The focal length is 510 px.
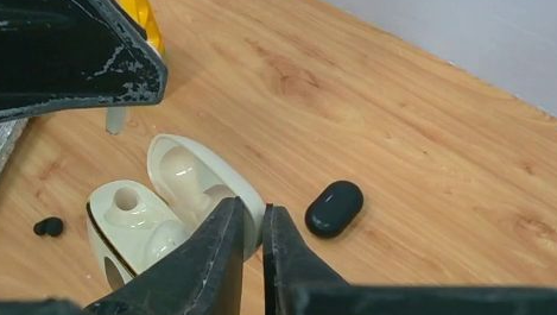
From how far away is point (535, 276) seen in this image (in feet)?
1.515

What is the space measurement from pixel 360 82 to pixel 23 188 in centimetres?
39.4

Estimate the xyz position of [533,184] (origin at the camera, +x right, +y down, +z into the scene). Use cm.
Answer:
(26.1, 2.8, 52.2)

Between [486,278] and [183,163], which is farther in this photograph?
[486,278]

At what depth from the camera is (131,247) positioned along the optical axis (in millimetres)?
147

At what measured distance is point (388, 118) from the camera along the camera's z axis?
0.580 meters

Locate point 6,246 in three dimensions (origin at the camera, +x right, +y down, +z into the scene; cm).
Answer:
(-26.0, 8.5, 48.4)

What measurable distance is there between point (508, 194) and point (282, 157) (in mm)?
234

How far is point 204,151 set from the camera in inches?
6.15

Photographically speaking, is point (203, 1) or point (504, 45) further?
point (203, 1)

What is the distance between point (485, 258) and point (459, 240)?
28mm

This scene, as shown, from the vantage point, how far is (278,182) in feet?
1.730

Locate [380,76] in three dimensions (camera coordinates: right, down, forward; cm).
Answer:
(12.4, -9.8, 61.9)

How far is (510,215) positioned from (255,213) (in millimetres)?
432

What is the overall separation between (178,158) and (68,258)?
1.221 feet

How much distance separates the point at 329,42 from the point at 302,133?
6.27 inches

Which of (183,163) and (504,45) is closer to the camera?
(183,163)

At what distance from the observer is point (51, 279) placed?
18.23 inches

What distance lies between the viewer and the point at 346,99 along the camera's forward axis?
598mm

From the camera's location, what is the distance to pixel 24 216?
0.504 m

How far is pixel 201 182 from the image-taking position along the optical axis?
0.153 metres

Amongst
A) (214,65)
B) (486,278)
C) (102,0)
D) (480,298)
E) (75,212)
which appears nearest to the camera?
(480,298)

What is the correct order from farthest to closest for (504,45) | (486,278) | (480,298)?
(504,45) → (486,278) → (480,298)
